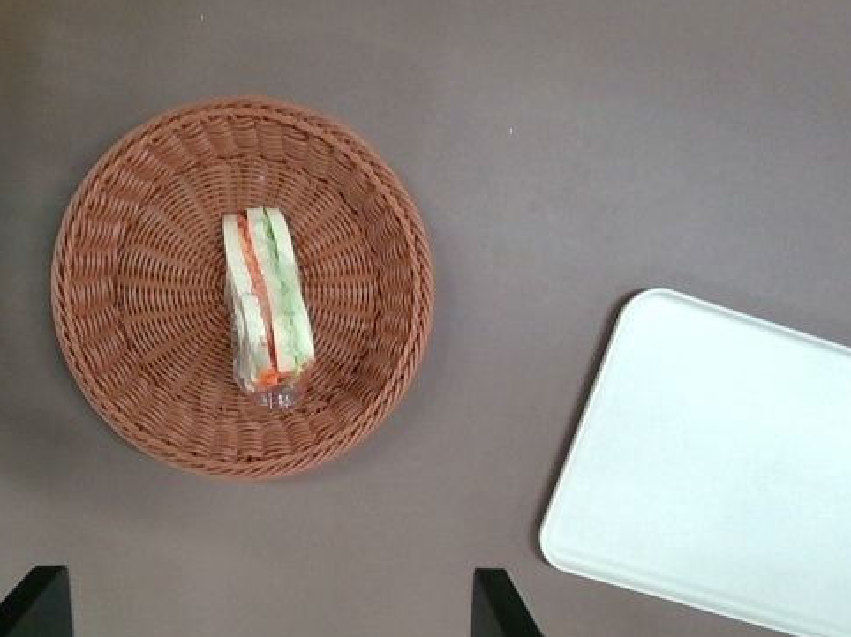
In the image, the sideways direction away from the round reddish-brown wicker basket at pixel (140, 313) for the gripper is right.
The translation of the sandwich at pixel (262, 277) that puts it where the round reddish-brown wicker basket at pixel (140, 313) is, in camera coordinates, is 108 mm to the left, 21 mm down and 68 mm forward.
